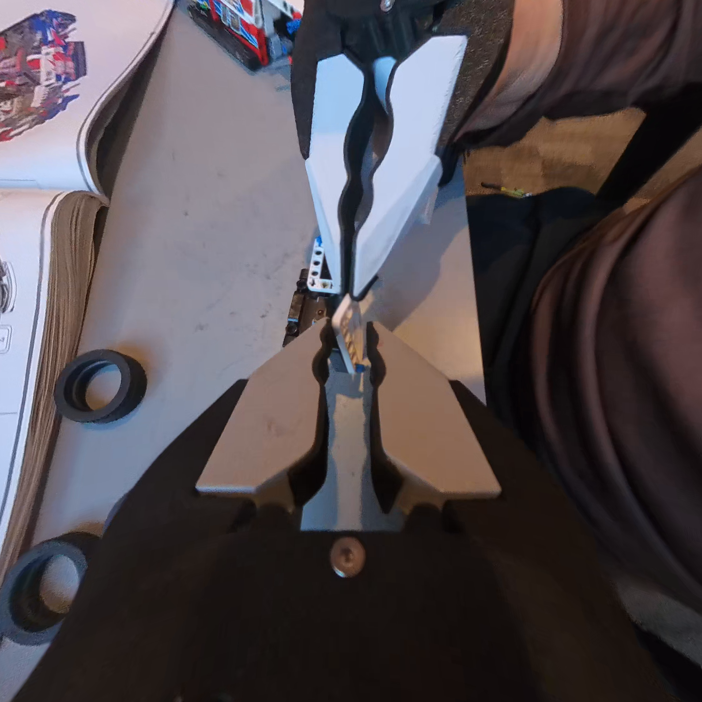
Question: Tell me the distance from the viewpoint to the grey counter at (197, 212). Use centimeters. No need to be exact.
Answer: 22 cm

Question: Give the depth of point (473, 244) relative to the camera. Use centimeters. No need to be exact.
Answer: 32 cm

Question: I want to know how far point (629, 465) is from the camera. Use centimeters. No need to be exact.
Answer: 19 cm

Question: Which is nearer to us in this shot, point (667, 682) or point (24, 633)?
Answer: point (24, 633)

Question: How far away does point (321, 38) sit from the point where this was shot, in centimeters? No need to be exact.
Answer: 13 cm

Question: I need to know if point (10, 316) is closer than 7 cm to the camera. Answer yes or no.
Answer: no

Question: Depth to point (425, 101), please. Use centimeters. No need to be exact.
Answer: 11 cm

